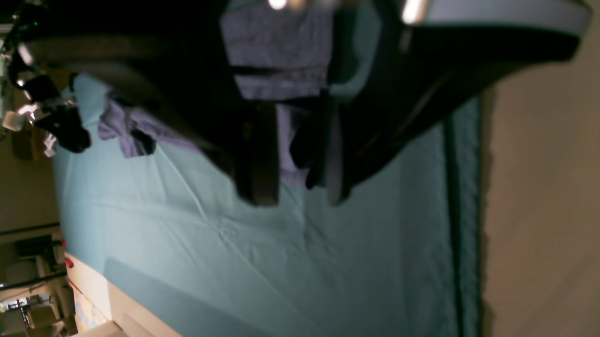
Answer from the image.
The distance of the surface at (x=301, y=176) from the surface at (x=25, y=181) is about 291.9 cm.
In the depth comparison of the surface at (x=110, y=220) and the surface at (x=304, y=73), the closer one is the surface at (x=304, y=73).
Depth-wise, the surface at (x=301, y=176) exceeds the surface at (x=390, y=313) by 5.2 cm.
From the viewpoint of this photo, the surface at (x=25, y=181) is 206.6 cm away.
